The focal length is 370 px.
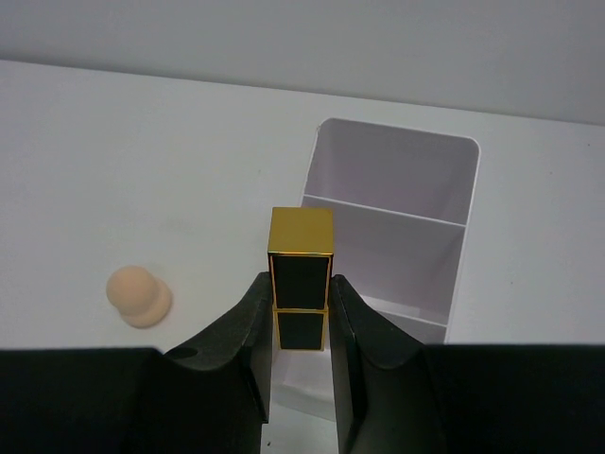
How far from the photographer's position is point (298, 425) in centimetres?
25.0

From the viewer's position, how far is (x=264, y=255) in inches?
12.99

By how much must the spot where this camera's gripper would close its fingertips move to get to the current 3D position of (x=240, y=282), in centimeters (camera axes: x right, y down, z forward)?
(-5.5, 2.1, 16.6)

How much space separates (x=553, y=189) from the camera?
35.8 cm

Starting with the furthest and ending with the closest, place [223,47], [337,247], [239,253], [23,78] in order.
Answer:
[23,78] > [223,47] > [239,253] > [337,247]

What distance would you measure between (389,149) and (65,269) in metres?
0.30

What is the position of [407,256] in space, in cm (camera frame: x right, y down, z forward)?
(6.3, 1.6, 23.9)

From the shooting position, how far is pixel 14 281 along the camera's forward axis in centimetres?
32.4

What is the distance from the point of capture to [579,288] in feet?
0.98

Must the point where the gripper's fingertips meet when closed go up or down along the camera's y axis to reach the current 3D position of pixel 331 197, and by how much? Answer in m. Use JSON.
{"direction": "up", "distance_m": 0.047}

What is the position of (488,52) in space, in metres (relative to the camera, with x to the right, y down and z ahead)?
(0.184, -0.184, 0.379)

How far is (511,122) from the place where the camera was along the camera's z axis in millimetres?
416

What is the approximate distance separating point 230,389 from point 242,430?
1.7cm

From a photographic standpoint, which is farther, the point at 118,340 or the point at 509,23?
the point at 509,23

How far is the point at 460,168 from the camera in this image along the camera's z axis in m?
0.22

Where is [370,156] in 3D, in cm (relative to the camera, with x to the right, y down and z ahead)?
(3.9, -4.8, 24.0)

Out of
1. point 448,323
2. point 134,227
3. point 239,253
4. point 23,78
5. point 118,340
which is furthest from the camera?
point 23,78

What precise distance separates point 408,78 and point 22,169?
0.45 metres

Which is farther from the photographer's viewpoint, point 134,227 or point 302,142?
point 302,142

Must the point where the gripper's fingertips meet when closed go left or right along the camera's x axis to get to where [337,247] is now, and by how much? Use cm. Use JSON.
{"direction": "right", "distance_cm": 2.2}

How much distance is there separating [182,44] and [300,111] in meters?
0.17

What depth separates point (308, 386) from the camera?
26.1 cm

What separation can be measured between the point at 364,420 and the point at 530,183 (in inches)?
14.65

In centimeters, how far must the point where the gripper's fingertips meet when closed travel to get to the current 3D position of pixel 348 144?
12.0

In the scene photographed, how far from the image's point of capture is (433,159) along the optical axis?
22.9 centimetres

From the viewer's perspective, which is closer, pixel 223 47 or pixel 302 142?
pixel 302 142

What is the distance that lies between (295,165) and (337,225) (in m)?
0.17
